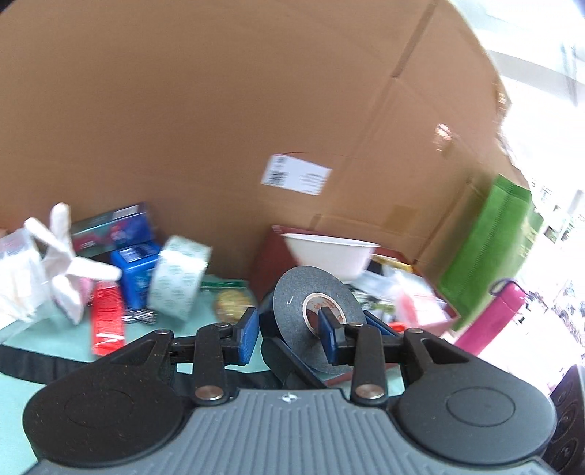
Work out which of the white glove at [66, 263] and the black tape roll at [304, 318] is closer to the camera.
The black tape roll
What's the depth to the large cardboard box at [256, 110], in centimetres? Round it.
24 centimetres
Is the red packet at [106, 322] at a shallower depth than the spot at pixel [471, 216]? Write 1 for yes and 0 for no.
1
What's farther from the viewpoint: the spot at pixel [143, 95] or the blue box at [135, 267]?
The blue box at [135, 267]
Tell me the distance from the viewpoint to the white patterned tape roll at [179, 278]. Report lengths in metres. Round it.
0.24 metres
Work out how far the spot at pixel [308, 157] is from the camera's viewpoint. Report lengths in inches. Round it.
12 inches
